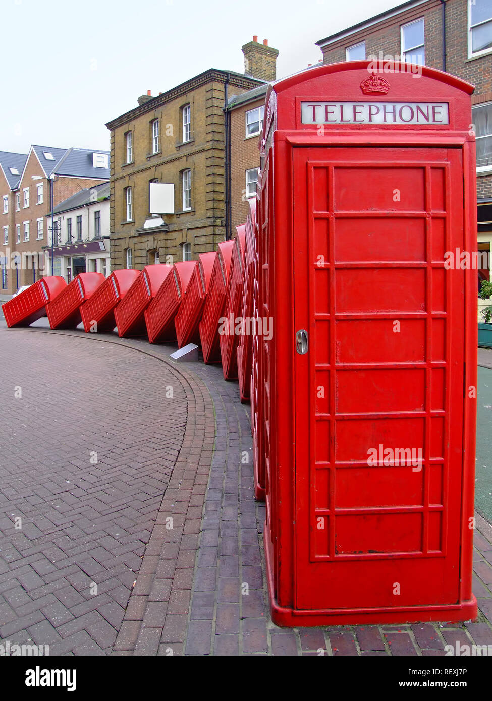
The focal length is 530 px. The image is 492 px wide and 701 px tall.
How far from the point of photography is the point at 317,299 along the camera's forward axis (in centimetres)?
276

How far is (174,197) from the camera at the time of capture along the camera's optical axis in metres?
30.0

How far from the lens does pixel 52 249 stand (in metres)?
41.5

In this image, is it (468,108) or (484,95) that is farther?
(484,95)

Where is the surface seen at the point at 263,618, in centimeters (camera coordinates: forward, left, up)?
(291, -10, -148)

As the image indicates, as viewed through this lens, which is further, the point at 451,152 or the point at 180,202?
the point at 180,202

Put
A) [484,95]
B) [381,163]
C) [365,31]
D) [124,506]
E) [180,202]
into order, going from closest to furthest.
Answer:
1. [381,163]
2. [124,506]
3. [484,95]
4. [365,31]
5. [180,202]

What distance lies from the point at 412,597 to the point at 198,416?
4.66 m

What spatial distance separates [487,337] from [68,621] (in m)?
14.3

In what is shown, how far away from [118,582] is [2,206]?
2433 inches

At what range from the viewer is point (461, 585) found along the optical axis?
2.88 m

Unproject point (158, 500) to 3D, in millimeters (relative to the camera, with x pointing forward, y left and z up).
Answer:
(4578, 764, -1302)

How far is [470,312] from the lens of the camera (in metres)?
2.81

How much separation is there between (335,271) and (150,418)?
16.5 ft

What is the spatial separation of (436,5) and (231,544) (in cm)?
2103

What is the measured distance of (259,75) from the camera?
29297 mm

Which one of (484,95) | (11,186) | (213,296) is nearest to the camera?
(213,296)

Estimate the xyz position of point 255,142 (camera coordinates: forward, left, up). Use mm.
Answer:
(25953, -448, 10246)

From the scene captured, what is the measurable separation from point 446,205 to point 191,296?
941cm

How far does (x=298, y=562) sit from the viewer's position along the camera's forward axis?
283 centimetres

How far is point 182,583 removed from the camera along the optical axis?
327 centimetres

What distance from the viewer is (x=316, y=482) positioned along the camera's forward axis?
282 centimetres

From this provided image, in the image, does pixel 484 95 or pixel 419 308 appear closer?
pixel 419 308
